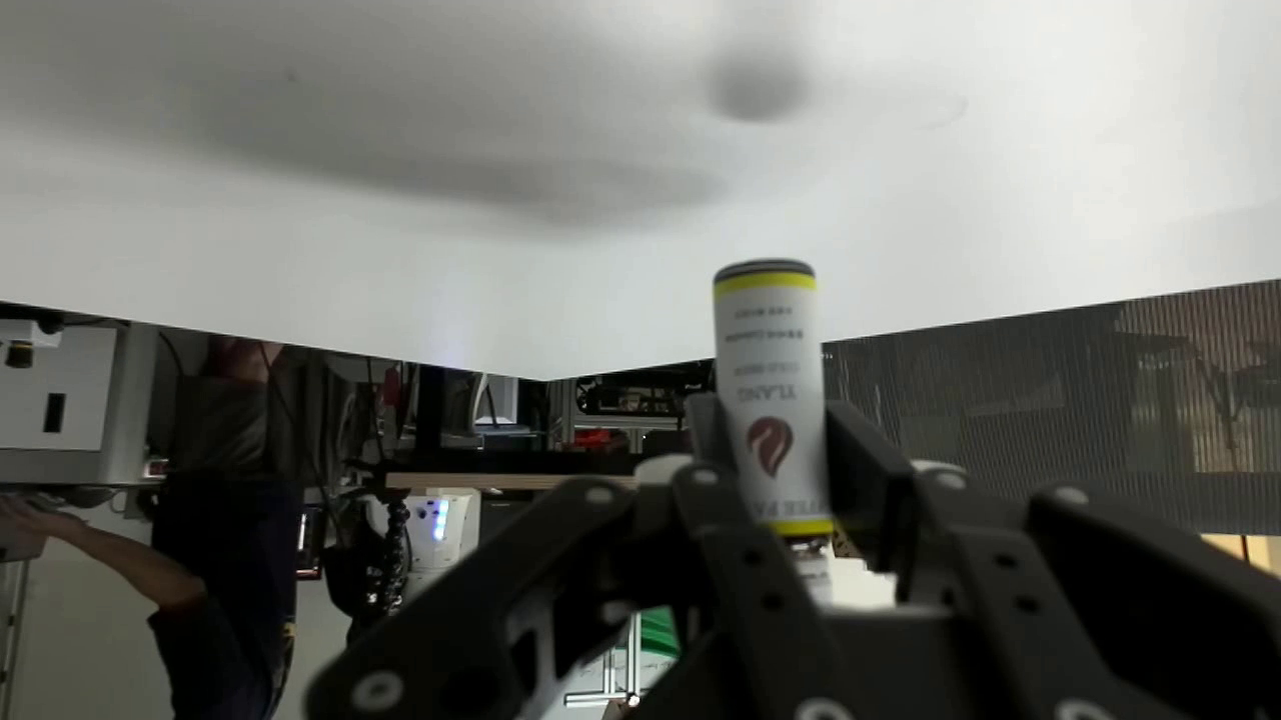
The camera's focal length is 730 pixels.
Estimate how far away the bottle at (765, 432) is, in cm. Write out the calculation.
Actual size: about 2.0 cm
Opposite edges: (730, 435), (825, 429)
Size in pixels = sqrt((825 - 730)^2 + (435 - 429)^2) = 95 px
Depth = focal length * actual size / size in pixels = 730 * 2.0 / 95 = 15.4 cm
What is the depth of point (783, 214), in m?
0.205
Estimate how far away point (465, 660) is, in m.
0.087
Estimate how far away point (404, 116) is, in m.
0.153
